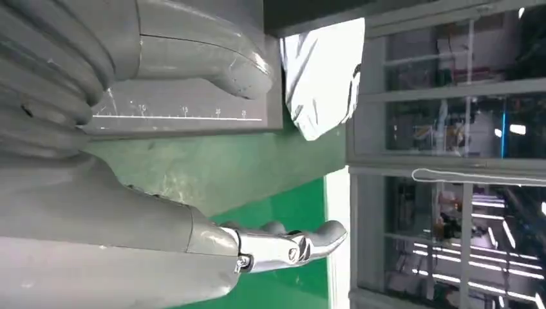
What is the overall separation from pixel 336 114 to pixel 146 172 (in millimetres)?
385

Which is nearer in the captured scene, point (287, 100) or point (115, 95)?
point (115, 95)

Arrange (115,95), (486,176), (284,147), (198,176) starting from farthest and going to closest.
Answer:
1. (486,176)
2. (284,147)
3. (198,176)
4. (115,95)

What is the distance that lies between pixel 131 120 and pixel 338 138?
22.99 inches

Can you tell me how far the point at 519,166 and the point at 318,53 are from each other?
2.058 m

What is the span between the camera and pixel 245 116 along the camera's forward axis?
389 mm

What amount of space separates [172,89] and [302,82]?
0.249 metres

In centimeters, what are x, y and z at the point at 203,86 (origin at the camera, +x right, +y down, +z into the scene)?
(-8.3, -8.2, 32.5)

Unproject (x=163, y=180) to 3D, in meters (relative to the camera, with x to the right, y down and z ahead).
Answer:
(-0.129, 0.028, 0.326)

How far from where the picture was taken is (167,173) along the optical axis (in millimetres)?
329

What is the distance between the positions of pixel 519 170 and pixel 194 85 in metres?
2.265

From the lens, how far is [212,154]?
38.8 centimetres

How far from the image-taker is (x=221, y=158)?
40.2 cm

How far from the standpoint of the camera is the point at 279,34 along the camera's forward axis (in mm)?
425

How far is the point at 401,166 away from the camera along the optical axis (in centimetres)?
223.4

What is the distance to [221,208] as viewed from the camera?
1.325ft

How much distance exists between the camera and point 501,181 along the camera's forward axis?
71.91 inches

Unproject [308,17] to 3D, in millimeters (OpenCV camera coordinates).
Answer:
(46, -187, 371)

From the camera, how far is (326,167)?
697 millimetres

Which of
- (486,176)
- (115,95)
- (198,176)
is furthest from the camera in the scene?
(486,176)

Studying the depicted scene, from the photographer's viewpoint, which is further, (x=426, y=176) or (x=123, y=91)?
(x=426, y=176)

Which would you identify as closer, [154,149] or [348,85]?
[154,149]

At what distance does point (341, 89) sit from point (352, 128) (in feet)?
6.409
